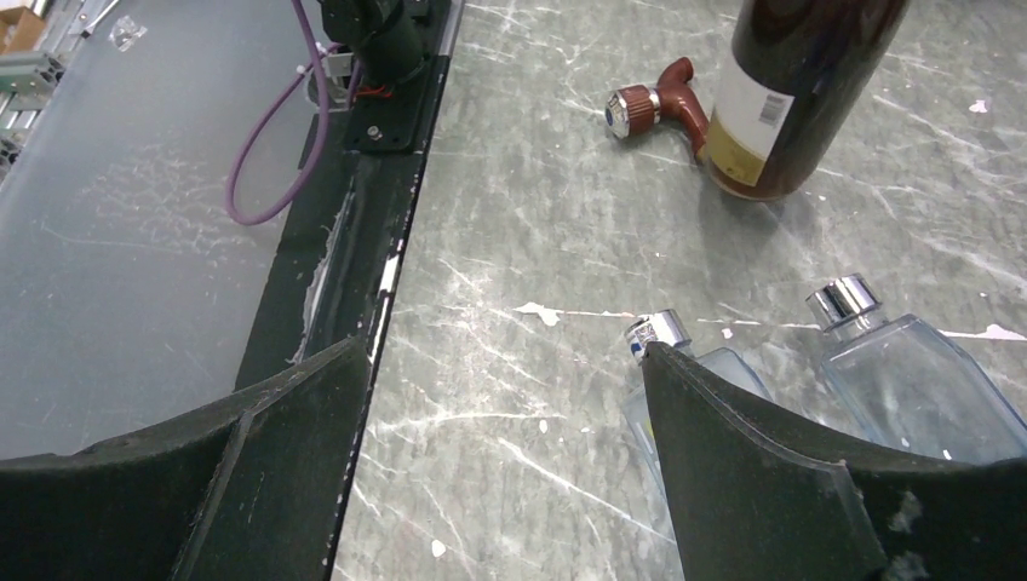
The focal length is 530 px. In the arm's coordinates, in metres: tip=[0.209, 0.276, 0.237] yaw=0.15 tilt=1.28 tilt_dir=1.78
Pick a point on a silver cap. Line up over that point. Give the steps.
Silver cap: pixel (843, 301)
Going straight down, the gripper lands at: (581, 447)
Gap right in the image ≈ 0.156 m
Gap up in the image ≈ 0.067 m
Image right, in the arm's axes = (cos(yaw), sin(yaw)) = (cos(0.15), sin(0.15)) = (0.989, 0.149)
Image up, in the arm's axes = (-sin(yaw), cos(yaw)) = (-0.149, 0.989)
Move = gap right × image right + gap up × image up = 0.156 × (0.989, 0.149) + 0.067 × (-0.149, 0.989) = (0.144, 0.090) m
Goal = tip + move = (0.209, 0.276) + (0.144, 0.090) = (0.353, 0.366) m
Length of the move = √(0.144² + 0.090²) = 0.170 m
Lined up to begin with (within 0.02 m)? 0.170 ≥ 0.02, so no
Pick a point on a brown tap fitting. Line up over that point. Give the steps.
Brown tap fitting: pixel (640, 103)
Going straight down, the gripper lands at: (581, 447)
Gap right in the image ≈ 0.058 m
Gap up in the image ≈ 0.253 m
Image right, in the arm's axes = (cos(yaw), sin(yaw)) = (cos(0.15), sin(0.15)) = (0.989, 0.149)
Image up, in the arm's axes = (-sin(yaw), cos(yaw)) = (-0.149, 0.989)
Move = gap right × image right + gap up × image up = 0.058 × (0.989, 0.149) + 0.253 × (-0.149, 0.989) = (0.020, 0.259) m
Goal = tip + move = (0.209, 0.276) + (0.020, 0.259) = (0.229, 0.535) m
Length of the move = √(0.020² + 0.259²) = 0.260 m
Lined up to begin with (within 0.02 m)? 0.260 ≥ 0.02, so no
